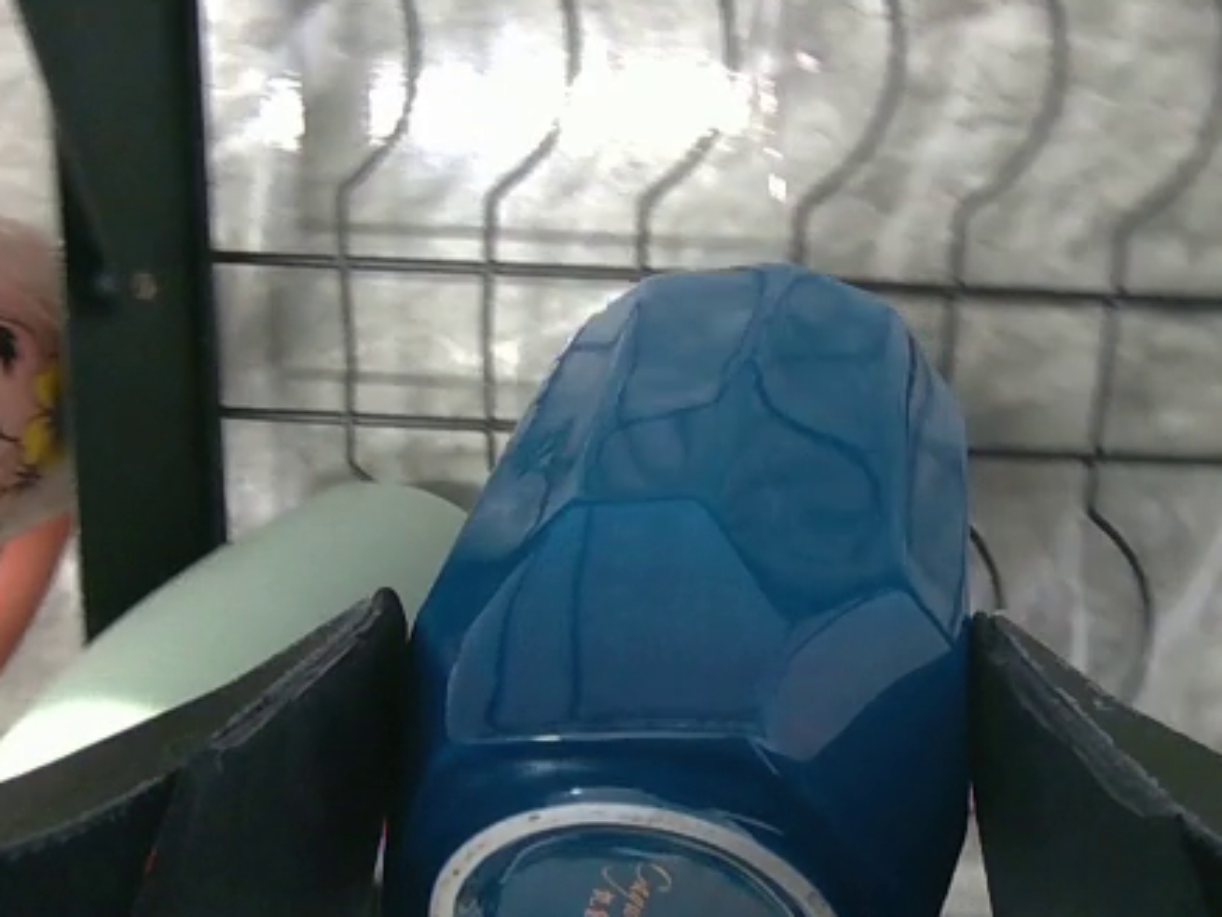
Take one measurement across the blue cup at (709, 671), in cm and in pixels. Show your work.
True span ≈ 6.3 cm
Opposite edges: (414, 634), (963, 704)
Span in pixels = √((963 - 414)² + (704 - 634)²) = 553 px
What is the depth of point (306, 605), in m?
0.21
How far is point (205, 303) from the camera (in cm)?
28.1
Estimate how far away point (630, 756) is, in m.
0.10
